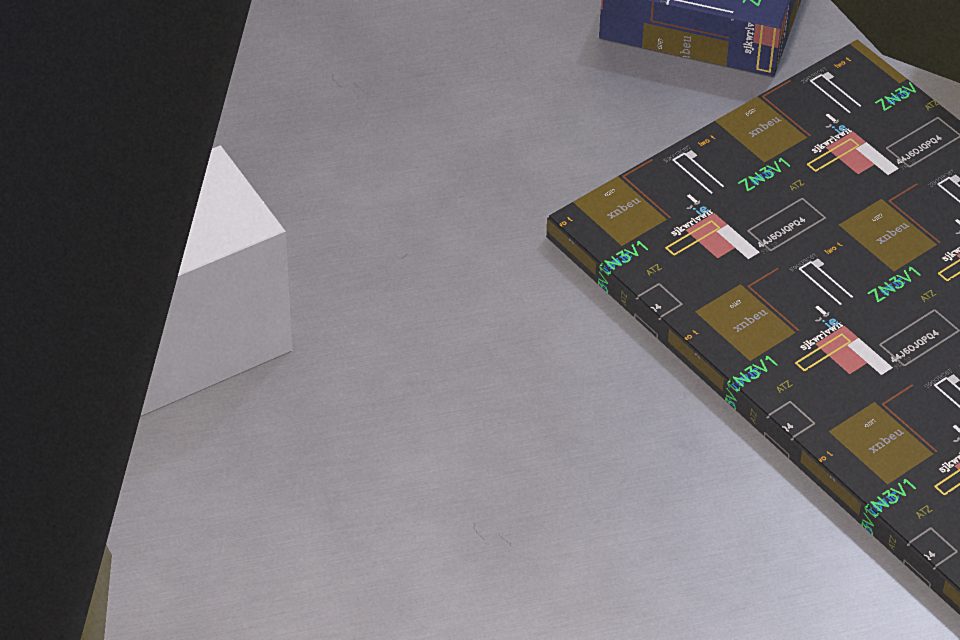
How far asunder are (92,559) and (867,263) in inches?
16.20

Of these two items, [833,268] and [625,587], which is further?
[833,268]

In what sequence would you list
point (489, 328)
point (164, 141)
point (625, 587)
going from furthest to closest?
point (489, 328), point (625, 587), point (164, 141)

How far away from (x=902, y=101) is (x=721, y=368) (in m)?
0.166

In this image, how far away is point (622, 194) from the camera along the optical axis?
1.151 meters

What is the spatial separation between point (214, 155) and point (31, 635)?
0.301 m

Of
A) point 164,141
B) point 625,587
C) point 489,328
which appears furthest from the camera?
point 489,328

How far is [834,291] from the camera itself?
3.669 ft

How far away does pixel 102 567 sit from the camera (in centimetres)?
91.6

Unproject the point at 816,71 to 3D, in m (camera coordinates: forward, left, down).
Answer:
(1.199, -0.139, -0.102)

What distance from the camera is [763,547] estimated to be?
3.448 ft

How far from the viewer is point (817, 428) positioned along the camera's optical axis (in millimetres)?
1073

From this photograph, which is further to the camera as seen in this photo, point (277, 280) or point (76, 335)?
point (277, 280)

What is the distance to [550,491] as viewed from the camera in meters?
1.067

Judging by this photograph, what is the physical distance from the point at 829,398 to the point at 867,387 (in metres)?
0.016

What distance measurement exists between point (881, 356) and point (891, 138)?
0.117 meters

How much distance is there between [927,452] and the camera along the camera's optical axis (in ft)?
3.497

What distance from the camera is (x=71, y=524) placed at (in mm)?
792

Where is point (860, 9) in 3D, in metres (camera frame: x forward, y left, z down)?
(0.584, -0.076, -0.062)

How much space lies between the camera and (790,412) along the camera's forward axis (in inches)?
42.43

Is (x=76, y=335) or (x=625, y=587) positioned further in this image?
(x=625, y=587)

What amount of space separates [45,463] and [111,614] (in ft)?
0.896

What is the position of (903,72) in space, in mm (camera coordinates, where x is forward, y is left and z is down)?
(1217, -177, -104)
